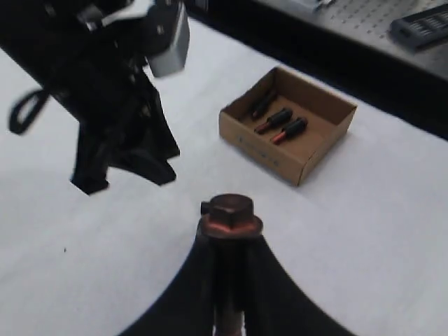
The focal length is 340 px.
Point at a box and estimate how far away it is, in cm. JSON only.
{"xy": [292, 159], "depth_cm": 43.4}
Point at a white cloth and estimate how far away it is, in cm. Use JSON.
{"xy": [358, 234], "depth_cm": 42.7}
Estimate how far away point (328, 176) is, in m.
0.48
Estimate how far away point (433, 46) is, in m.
0.57
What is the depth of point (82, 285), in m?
0.39
